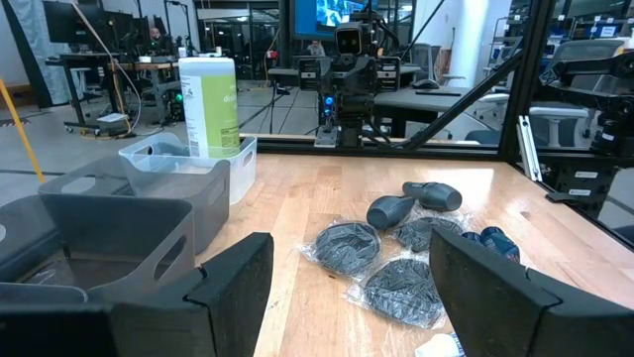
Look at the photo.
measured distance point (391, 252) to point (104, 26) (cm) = 446.6
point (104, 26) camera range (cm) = 358.8
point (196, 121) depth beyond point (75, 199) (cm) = 28.6
